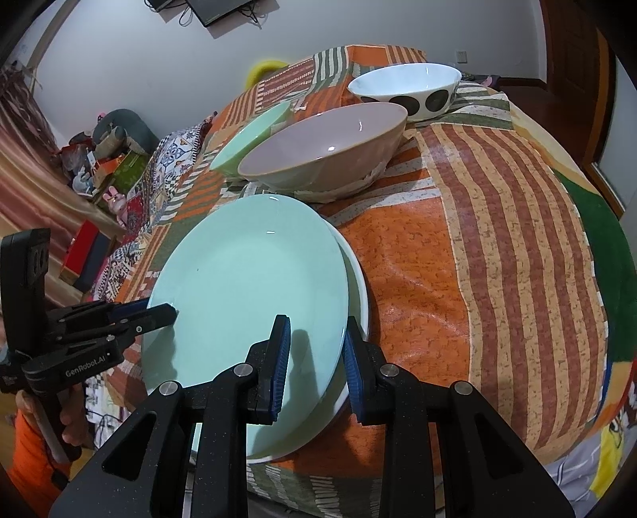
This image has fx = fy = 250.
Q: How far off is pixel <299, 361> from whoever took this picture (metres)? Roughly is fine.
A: 0.12 m
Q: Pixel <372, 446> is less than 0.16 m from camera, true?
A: yep
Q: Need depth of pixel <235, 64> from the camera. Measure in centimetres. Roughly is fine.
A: 105 cm
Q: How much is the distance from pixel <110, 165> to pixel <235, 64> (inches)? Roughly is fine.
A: 39 in
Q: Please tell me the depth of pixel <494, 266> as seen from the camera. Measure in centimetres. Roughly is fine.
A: 12 cm
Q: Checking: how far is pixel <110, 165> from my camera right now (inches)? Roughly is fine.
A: 42 in
